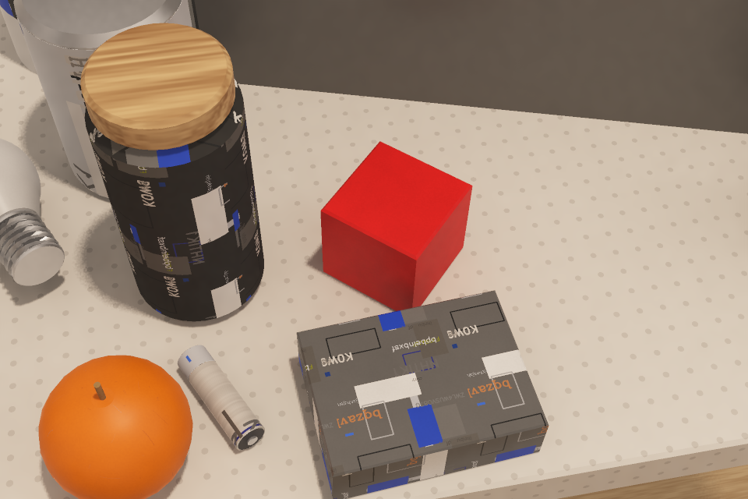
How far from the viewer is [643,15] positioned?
0.475m

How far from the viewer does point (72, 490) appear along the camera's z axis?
37.3 centimetres

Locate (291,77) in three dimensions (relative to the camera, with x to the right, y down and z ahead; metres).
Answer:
(-0.045, -0.095, 0.537)

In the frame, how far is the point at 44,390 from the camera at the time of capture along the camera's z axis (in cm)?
43.2

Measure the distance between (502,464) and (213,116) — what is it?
190 mm

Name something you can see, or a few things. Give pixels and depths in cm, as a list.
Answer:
- cube (394,228): 42.5 cm
- jar (176,167): 36.1 cm

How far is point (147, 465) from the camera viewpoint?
369 millimetres

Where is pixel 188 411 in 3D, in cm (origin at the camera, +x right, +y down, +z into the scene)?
(-7.4, 6.5, 39.1)

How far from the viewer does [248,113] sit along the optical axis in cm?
53.3

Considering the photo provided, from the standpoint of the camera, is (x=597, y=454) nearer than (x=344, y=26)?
Yes

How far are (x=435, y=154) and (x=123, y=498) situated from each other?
0.242m

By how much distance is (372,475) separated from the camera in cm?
39.1

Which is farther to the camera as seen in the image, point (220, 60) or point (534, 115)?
point (534, 115)

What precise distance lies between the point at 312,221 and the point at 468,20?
5.03 inches

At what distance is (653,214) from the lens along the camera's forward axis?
496mm

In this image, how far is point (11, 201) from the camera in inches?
17.48

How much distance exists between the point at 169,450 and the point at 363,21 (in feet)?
0.793

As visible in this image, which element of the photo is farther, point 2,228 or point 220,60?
point 2,228
